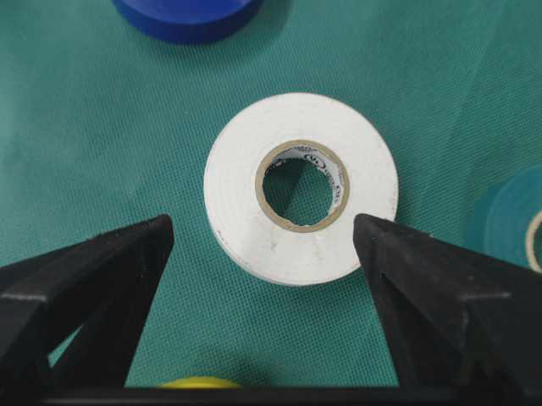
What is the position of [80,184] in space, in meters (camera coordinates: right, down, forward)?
(-0.075, -0.011, 0.220)

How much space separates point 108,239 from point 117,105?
0.381 feet

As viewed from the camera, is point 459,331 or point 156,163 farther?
point 156,163

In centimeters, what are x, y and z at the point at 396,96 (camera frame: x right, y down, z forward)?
(5.6, -5.0, 24.0)

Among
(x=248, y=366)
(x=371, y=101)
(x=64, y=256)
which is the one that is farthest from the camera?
(x=371, y=101)

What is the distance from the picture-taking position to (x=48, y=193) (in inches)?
8.57

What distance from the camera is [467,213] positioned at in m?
0.233

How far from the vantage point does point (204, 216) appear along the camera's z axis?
223 mm

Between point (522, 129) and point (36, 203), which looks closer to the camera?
point (36, 203)

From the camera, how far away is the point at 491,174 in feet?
0.778

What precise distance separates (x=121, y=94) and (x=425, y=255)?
16.1 centimetres

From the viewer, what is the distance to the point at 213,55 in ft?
0.774

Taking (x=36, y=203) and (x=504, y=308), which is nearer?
(x=504, y=308)

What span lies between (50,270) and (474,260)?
8.1 centimetres

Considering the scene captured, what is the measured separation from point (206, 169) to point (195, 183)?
0.056 ft

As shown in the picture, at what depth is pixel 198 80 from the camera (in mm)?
233

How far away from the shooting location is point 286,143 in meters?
0.214

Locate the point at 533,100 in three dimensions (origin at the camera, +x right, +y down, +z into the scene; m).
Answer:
(0.119, -0.050, 0.246)

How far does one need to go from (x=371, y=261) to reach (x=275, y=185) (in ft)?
0.304

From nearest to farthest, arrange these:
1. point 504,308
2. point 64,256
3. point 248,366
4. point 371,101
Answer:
point 504,308 → point 64,256 → point 248,366 → point 371,101

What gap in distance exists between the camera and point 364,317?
0.220m

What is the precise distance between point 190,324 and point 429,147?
12.5cm

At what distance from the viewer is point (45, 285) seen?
9.5cm
